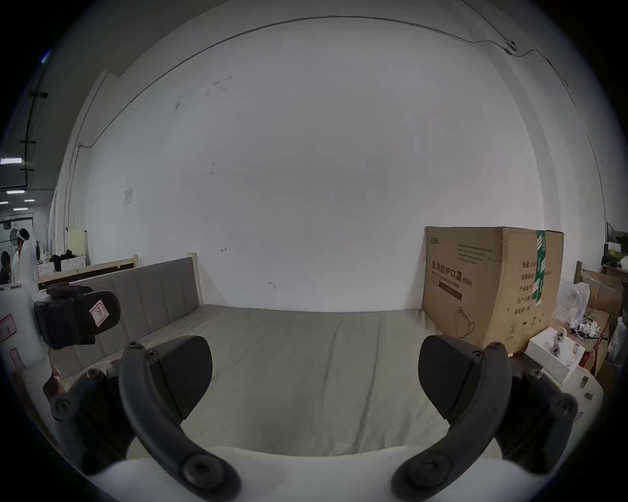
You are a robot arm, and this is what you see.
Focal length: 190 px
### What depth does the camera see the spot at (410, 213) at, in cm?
About 94.4 cm

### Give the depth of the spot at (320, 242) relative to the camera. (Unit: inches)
About 40.9 in

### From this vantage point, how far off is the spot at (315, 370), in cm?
About 56.0 cm

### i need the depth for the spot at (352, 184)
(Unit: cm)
About 97.6 cm

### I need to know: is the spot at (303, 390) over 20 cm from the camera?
Yes

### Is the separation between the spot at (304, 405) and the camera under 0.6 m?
Yes

